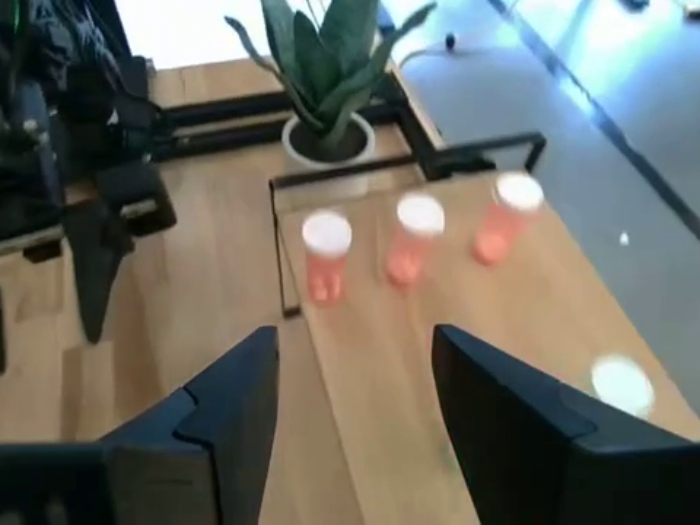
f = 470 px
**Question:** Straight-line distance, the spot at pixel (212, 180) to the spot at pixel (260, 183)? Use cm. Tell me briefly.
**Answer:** Roughly 5.6 cm.

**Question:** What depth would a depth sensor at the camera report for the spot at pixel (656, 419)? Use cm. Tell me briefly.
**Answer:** 27.1 cm, roughly.

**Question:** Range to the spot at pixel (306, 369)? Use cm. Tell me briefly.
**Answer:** 42.1 cm or so.

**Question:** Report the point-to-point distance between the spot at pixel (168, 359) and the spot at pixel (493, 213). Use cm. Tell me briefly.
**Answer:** About 30.2 cm apart.

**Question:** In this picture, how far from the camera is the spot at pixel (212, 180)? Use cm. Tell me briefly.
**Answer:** 53.6 cm or so.

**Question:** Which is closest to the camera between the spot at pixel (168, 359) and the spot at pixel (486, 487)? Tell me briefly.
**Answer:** The spot at pixel (486, 487), I think.

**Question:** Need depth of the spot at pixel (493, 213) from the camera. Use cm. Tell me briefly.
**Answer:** The depth is 28.8 cm.

